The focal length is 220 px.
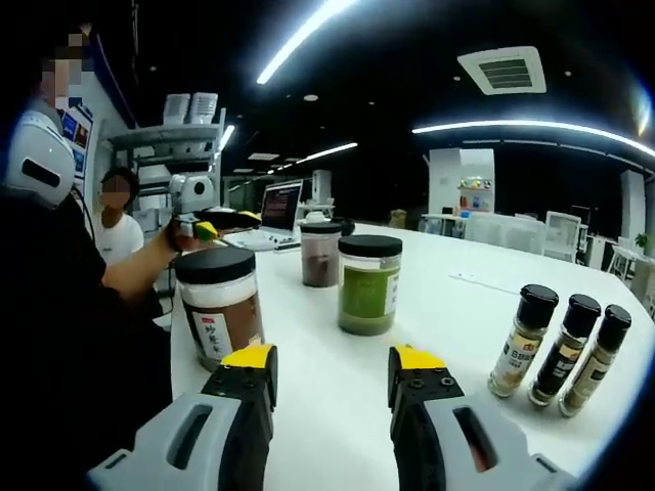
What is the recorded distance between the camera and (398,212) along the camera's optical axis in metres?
5.476

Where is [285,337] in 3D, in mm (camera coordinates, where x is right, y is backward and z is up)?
(-61, -261, -117)

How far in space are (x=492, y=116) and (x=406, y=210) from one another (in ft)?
11.348

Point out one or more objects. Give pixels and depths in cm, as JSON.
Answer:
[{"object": "white table", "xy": [450, 327], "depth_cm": 26.3}]

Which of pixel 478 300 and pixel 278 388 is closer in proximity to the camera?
pixel 278 388

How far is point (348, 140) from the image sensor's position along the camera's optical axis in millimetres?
4796

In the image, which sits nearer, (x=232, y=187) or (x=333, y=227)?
(x=333, y=227)

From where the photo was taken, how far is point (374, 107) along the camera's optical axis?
309.2 cm

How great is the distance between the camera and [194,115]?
1.620 m

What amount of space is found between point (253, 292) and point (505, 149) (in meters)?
5.289

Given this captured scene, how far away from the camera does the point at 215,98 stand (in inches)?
67.56

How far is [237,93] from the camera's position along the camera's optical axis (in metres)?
2.457

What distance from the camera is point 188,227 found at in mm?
287

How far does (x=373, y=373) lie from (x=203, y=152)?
3632 mm

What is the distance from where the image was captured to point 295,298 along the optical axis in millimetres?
380

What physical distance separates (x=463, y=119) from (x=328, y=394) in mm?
4191

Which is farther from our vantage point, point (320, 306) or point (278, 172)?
point (278, 172)

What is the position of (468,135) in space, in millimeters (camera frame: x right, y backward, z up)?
(3072, -3684, 2520)
